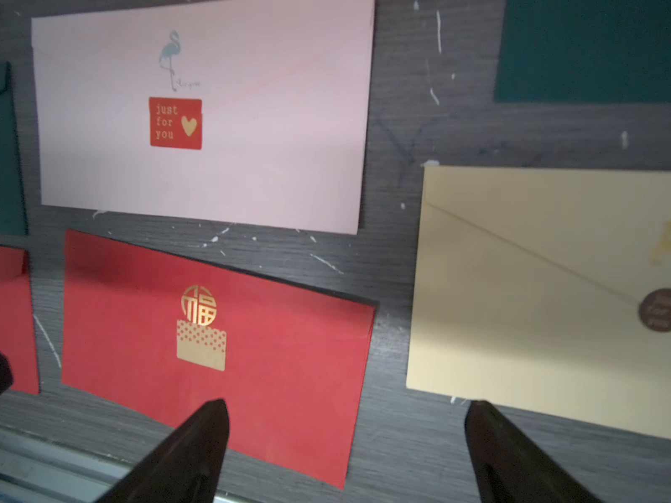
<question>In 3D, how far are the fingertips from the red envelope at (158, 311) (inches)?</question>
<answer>6.4 inches</answer>
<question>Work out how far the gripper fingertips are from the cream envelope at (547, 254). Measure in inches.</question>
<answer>4.3 inches</answer>
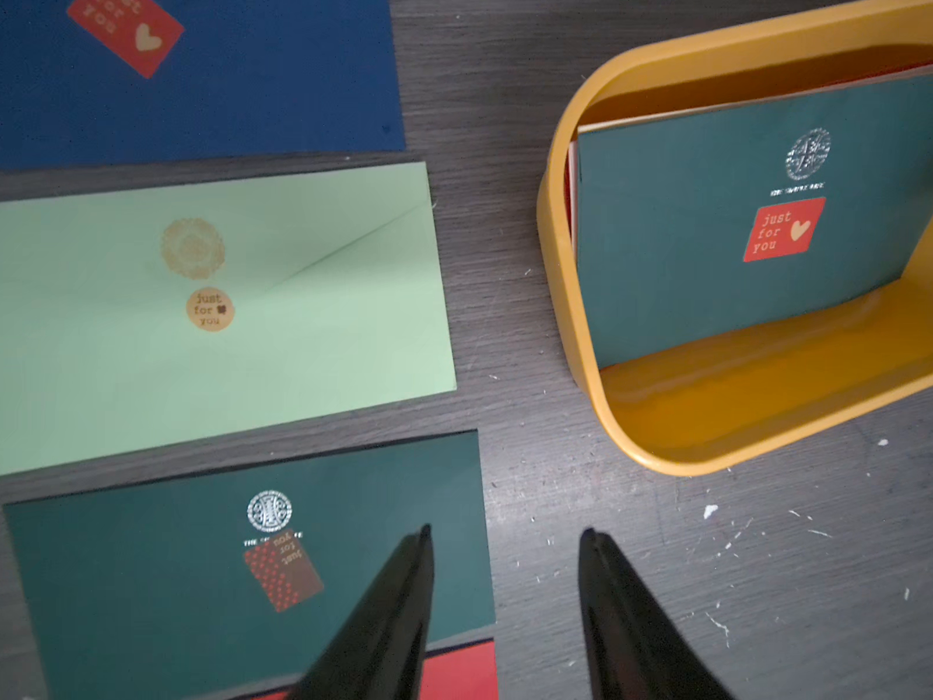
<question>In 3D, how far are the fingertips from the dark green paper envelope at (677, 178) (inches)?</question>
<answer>5.8 inches</answer>
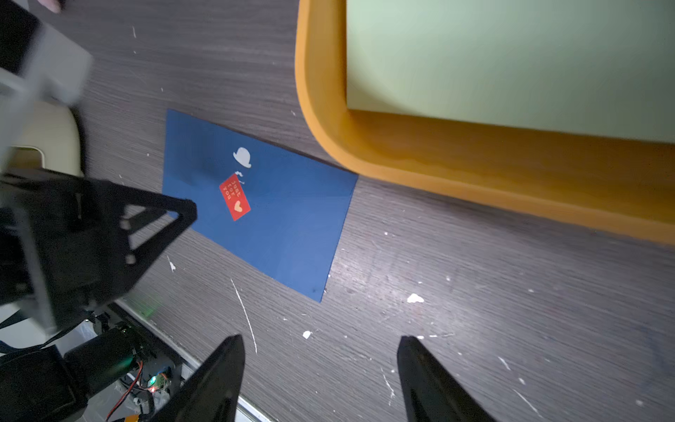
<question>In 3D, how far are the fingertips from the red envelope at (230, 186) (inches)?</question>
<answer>7.3 inches</answer>
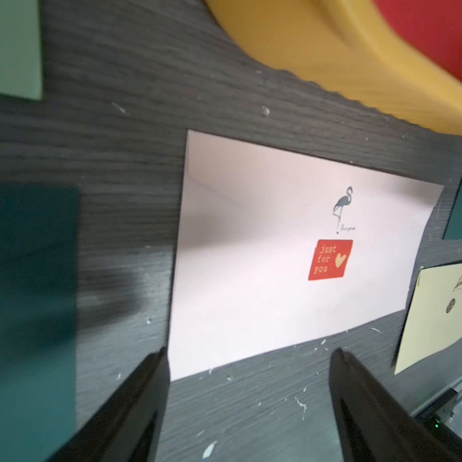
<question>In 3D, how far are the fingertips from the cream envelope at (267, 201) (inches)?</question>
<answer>2.8 inches</answer>
